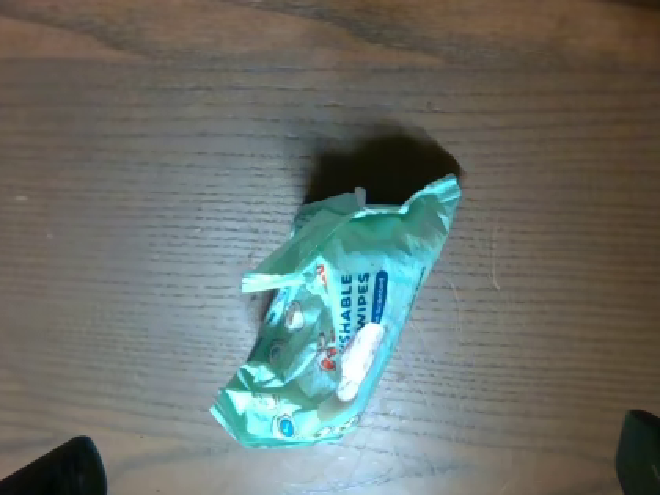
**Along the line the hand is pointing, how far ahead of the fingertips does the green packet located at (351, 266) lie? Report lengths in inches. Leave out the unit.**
2.8

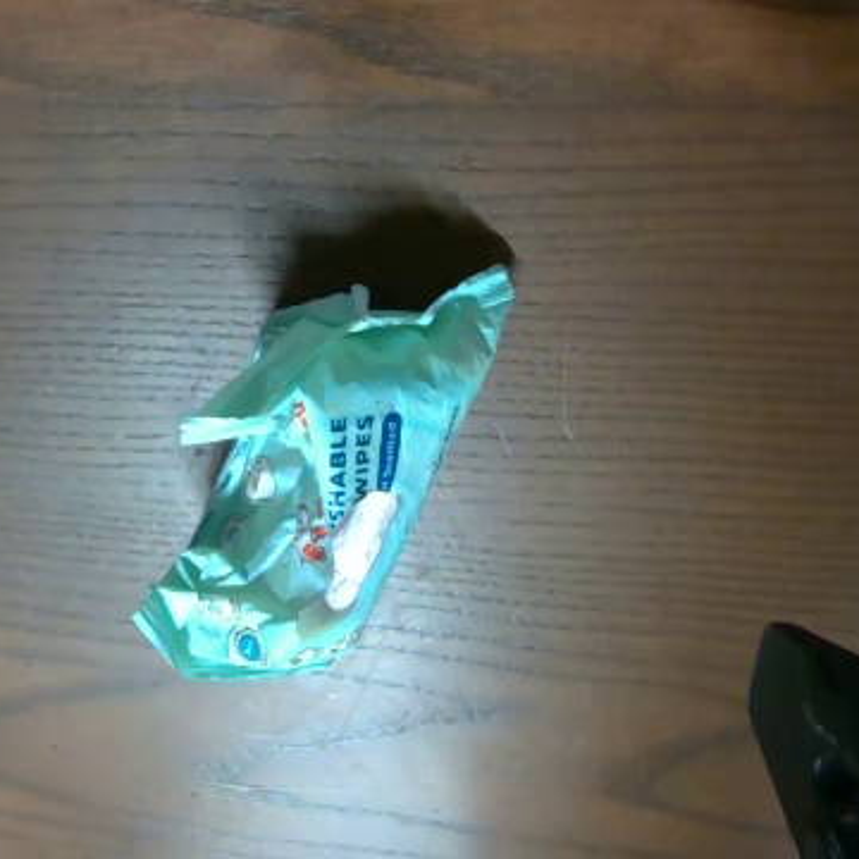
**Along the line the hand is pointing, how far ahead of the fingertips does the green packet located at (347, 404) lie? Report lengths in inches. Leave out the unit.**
2.8

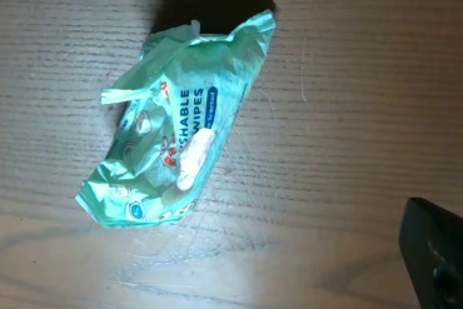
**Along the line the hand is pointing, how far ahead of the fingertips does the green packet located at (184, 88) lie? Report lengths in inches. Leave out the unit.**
2.8

